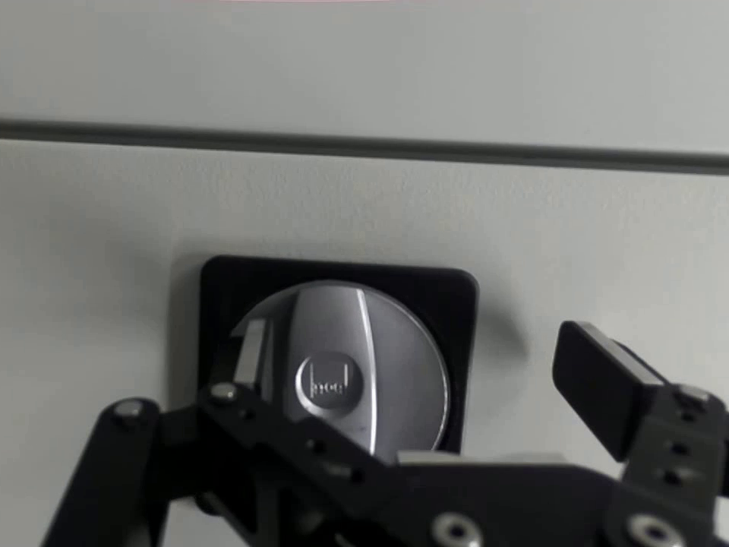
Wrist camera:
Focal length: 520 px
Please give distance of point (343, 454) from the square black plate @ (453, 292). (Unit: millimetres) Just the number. 85
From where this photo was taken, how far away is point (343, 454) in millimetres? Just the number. 88
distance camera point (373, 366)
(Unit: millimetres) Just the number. 157
